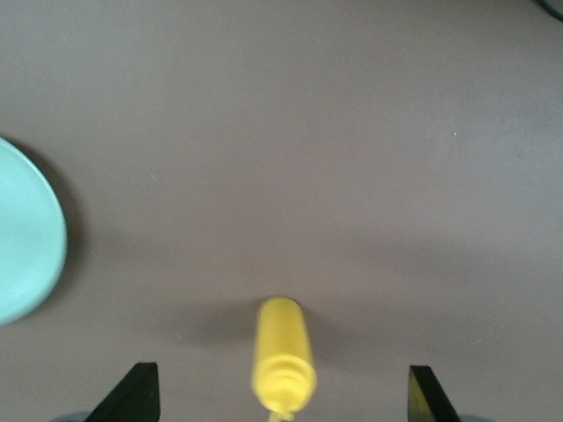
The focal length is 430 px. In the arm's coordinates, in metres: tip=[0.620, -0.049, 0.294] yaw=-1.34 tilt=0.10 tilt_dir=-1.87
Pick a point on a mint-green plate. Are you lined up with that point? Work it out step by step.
Mint-green plate: pixel (13, 229)
Where the gripper would land: (278, 231)
Gap right in the image ≈ -0.266 m
Gap up in the image ≈ 0.011 m
Image right, in the arm's axes = (cos(yaw), sin(yaw)) = (cos(-1.34), sin(-1.34)) = (0.229, -0.973)
Image up, in the arm's axes = (-sin(yaw), cos(yaw)) = (0.973, 0.229)
Move = gap right × image right + gap up × image up = -0.266 × (0.229, -0.973) + 0.011 × (0.973, 0.229) = (-0.050, 0.261) m
Target = tip + move = (0.620, -0.049) + (-0.050, 0.261) = (0.570, 0.212) m
Distance to move = √((-0.050)² + 0.261²) = 0.266 m
Lined up (within 0.02 m)? 0.266 ≥ 0.02, so no
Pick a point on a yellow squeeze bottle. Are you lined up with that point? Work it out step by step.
Yellow squeeze bottle: pixel (283, 373)
Where the gripper would land: (278, 231)
Gap right in the image ≈ -0.001 m
Gap up in the image ≈ -0.083 m
Image right, in the arm's axes = (cos(yaw), sin(yaw)) = (cos(-1.34), sin(-1.34)) = (0.229, -0.973)
Image up, in the arm's axes = (-sin(yaw), cos(yaw)) = (0.973, 0.229)
Move = gap right × image right + gap up × image up = -0.001 × (0.229, -0.973) + (-0.083) × (0.973, 0.229) = (-0.081, -0.018) m
Target = tip + move = (0.620, -0.049) + (-0.081, -0.018) = (0.539, -0.067) m
Distance to move = √((-0.081)² + (-0.018)²) = 0.083 m
Lined up (within 0.02 m)? 0.083 ≥ 0.02, so no
